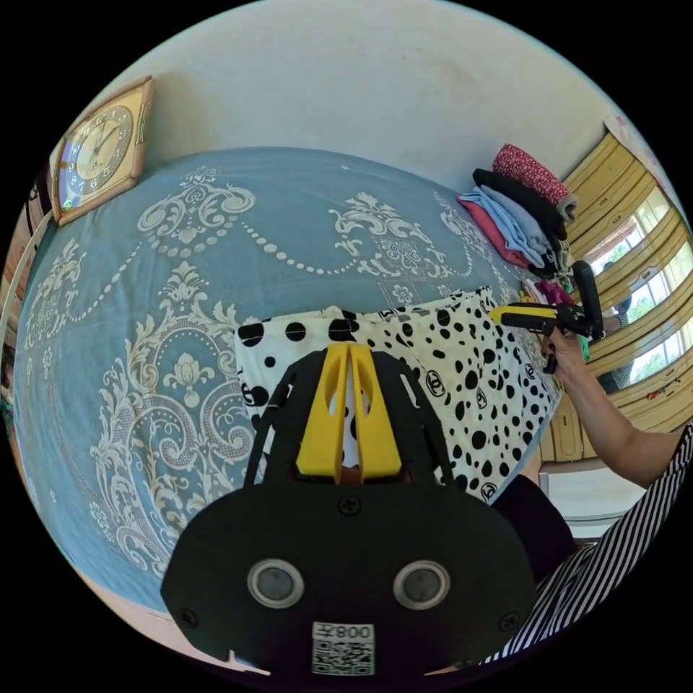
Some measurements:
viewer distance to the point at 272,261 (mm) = 311
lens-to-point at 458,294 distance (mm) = 423
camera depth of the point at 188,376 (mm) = 212
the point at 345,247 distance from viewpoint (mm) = 375
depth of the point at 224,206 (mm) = 317
